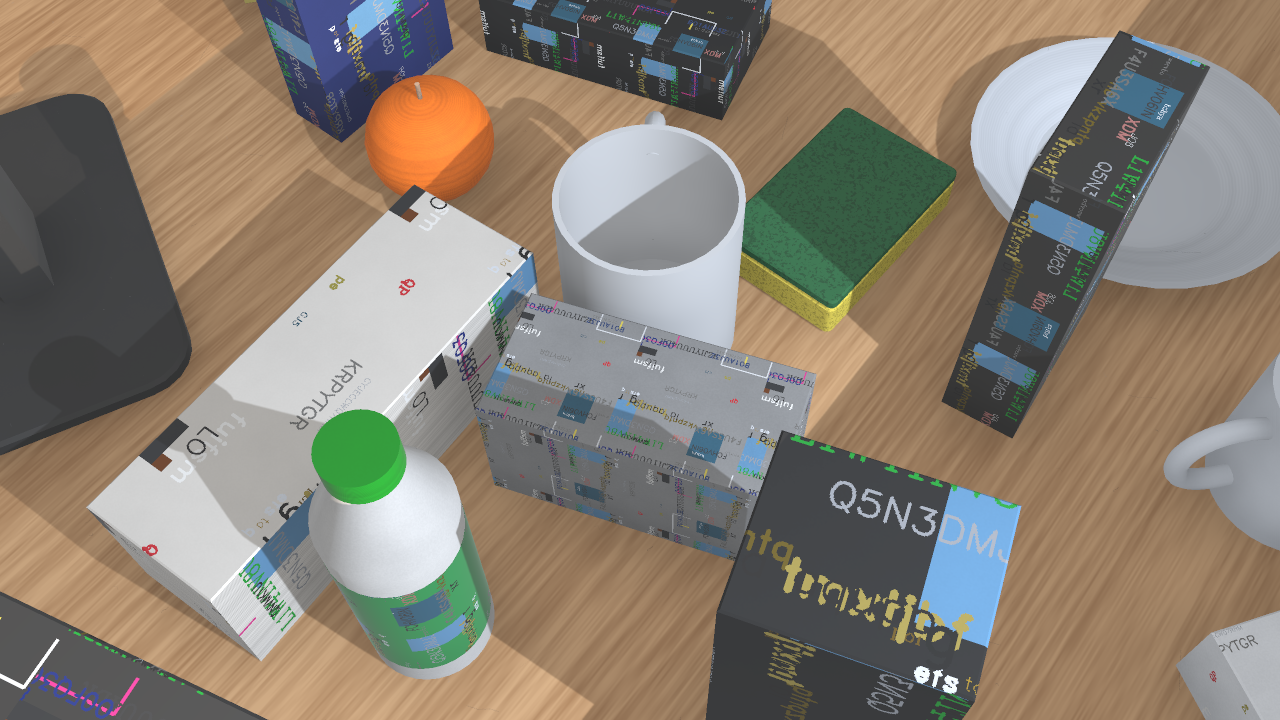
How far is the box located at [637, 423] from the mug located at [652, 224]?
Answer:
5.7 inches
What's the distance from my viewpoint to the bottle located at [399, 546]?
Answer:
17.5 inches
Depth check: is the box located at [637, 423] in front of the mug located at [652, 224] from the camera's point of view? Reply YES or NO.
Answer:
YES
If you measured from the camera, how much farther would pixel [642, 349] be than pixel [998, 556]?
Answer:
7.2 inches
